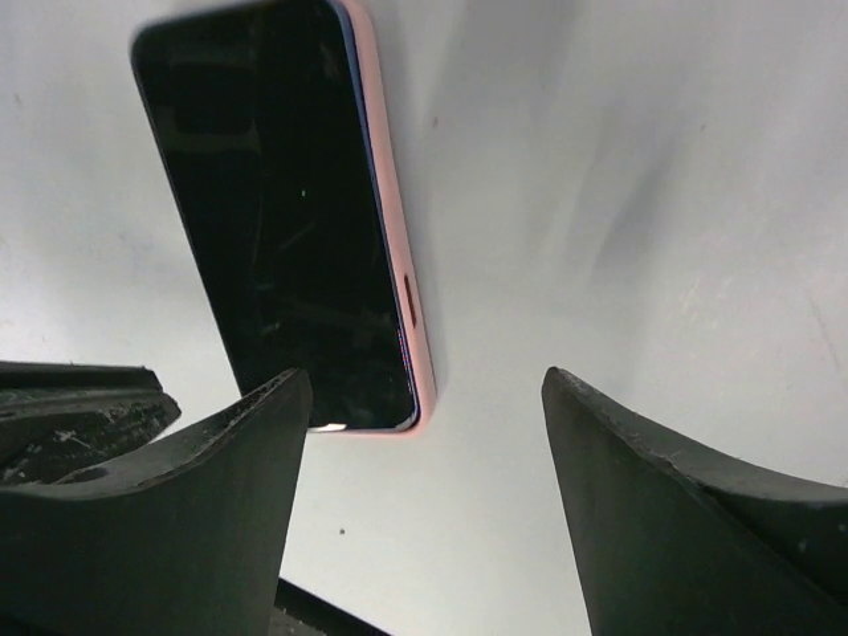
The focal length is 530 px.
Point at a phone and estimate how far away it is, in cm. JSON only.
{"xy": [263, 92], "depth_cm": 16.1}
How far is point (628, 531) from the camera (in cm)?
8.6
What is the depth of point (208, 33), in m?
0.158
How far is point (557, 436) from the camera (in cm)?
13.3
